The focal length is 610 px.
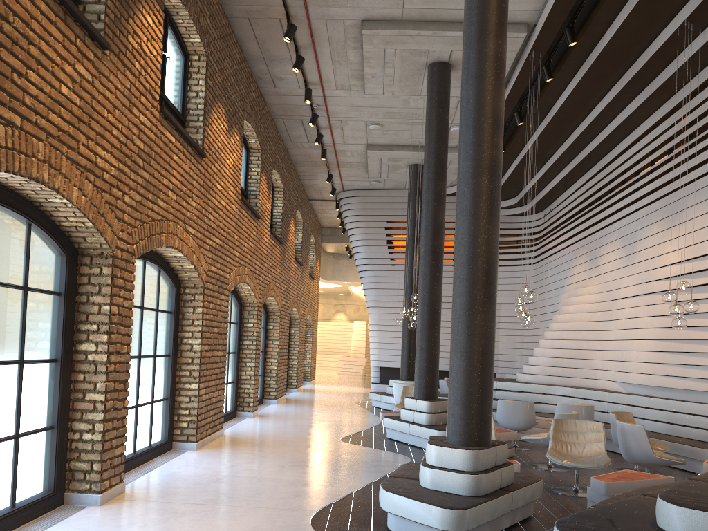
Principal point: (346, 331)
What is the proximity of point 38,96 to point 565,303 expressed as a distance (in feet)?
36.7

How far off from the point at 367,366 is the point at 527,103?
2668cm

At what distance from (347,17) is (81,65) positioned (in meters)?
5.10

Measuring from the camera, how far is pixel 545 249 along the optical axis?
15.6 meters

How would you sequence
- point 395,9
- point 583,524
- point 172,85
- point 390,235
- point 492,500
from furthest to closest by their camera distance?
point 390,235
point 395,9
point 172,85
point 492,500
point 583,524

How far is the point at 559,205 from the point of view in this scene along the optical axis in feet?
49.2

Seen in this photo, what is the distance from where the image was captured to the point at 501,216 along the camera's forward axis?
17.5 meters

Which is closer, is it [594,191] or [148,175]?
[148,175]

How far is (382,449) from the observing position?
29.3 feet

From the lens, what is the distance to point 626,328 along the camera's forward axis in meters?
10.3

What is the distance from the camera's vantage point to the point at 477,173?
5.08 m

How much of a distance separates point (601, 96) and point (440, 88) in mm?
2771

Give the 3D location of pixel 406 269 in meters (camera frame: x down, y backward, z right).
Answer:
(-1.52, -14.93, 1.45)

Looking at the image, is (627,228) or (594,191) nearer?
(627,228)

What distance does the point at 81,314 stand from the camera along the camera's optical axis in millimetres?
5363

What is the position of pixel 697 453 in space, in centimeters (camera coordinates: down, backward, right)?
(160, -799, 460)

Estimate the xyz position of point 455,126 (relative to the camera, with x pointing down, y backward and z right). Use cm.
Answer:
(-425, -1262, 224)

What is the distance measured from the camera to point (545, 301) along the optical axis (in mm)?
15302

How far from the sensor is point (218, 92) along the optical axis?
8.51 m

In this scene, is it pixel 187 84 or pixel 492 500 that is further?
pixel 187 84

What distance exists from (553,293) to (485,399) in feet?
34.3

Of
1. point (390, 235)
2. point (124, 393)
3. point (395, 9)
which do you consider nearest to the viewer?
point (124, 393)

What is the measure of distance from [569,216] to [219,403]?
9277 millimetres
